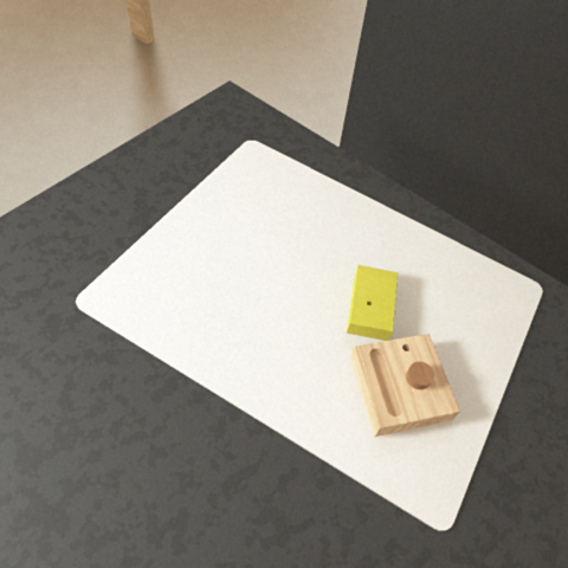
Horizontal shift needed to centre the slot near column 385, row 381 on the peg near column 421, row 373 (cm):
2.9
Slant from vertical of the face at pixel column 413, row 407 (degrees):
90
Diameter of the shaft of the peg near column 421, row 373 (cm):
2.2
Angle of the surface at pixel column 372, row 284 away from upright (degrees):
90
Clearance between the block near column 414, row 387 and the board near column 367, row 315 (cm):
0.9
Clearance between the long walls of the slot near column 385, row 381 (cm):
1.3
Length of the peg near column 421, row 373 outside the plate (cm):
1.0
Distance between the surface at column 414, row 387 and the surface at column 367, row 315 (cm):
7.9
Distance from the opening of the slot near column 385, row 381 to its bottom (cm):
0.6
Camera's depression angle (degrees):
55
